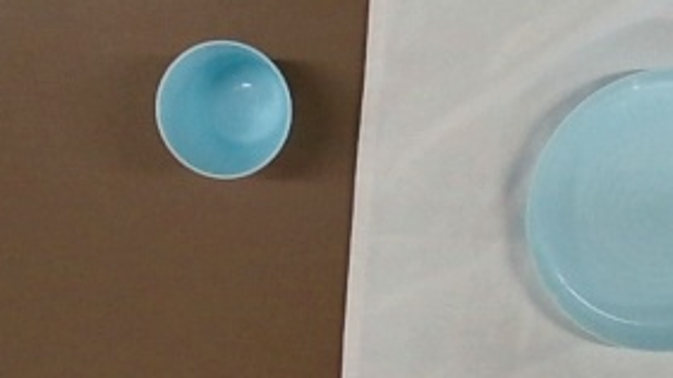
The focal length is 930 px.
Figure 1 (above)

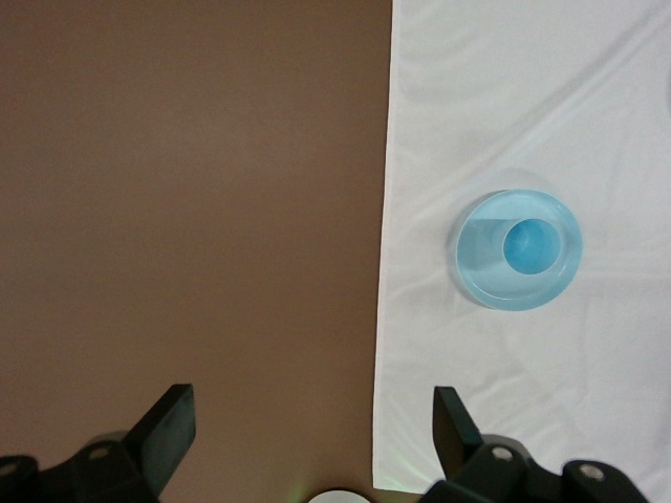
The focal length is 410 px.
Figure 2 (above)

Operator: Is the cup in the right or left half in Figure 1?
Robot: Left
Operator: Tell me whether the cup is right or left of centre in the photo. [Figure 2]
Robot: Right
